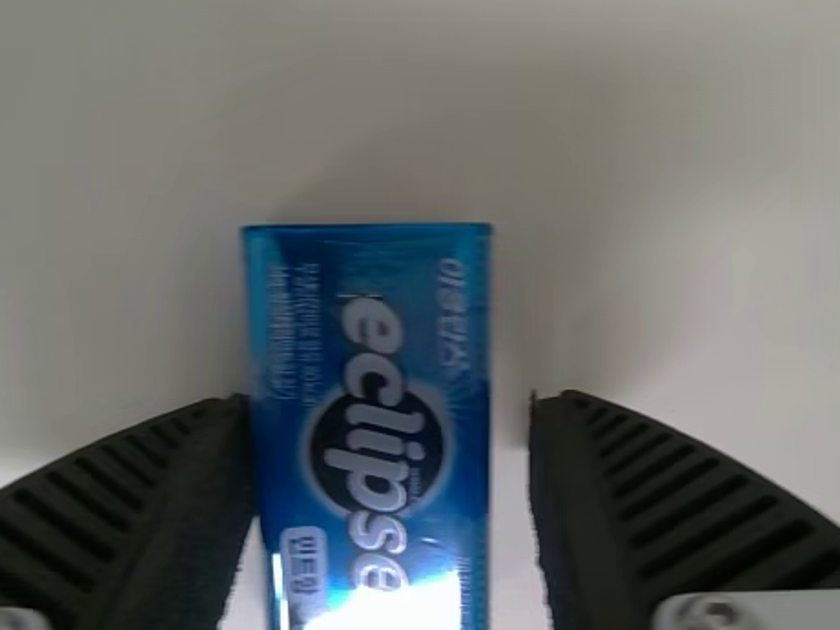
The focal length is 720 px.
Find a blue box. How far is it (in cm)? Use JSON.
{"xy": [370, 314], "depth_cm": 10.1}
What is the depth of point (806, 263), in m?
0.14
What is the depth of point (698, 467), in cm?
9.2
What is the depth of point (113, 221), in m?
0.12
